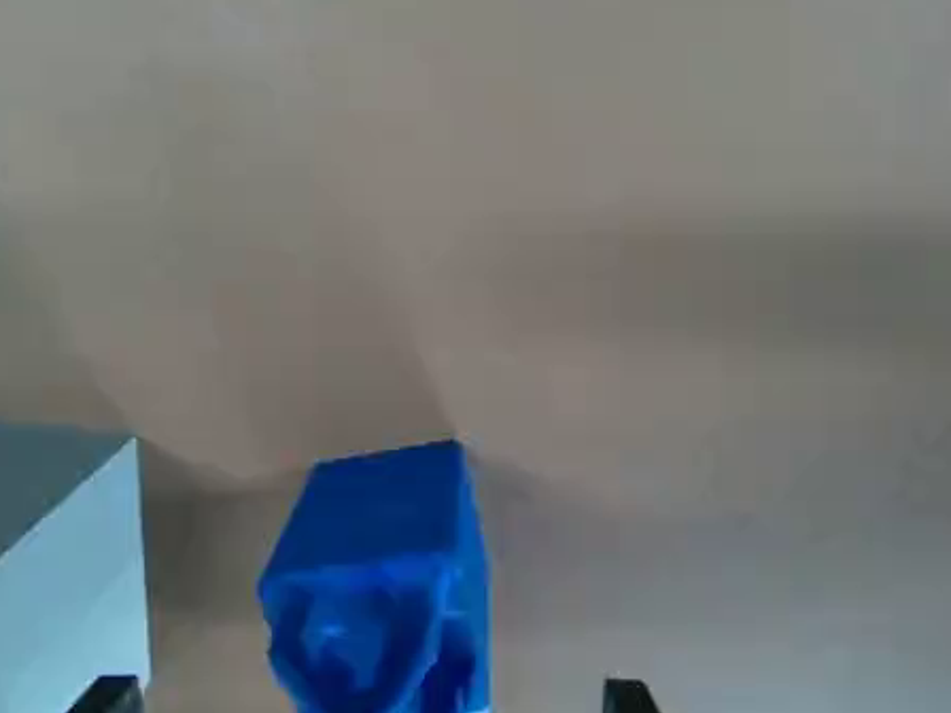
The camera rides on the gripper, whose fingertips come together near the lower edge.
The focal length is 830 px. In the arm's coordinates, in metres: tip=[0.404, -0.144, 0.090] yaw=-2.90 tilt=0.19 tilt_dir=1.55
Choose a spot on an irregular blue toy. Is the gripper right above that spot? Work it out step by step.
Irregular blue toy: at (376, 576)
Where the gripper would land: (387, 635)
Error right in the picture ≈ -0.003 m
Error up in the picture ≈ 0.010 m
Picture right, in the arm's axes = (cos(yaw), sin(yaw)) = (cos(-2.90), sin(-2.90)) = (-0.971, -0.239)
Picture up, in the arm's axes = (-sin(yaw), cos(yaw)) = (0.239, -0.971)
Move = error right * picture right + error up * picture up = -0.003 * (-0.971, -0.239) + 0.010 * (0.239, -0.971) = (0.005, -0.009) m
New position = tip + move = (0.404, -0.144) + (0.005, -0.009) = (0.409, -0.153) m
Distance to move = sqrt(0.005^2 + (-0.009)^2) = 0.010 m
Lined up (within 0.02 m)? 0.010 < 0.02, so yes
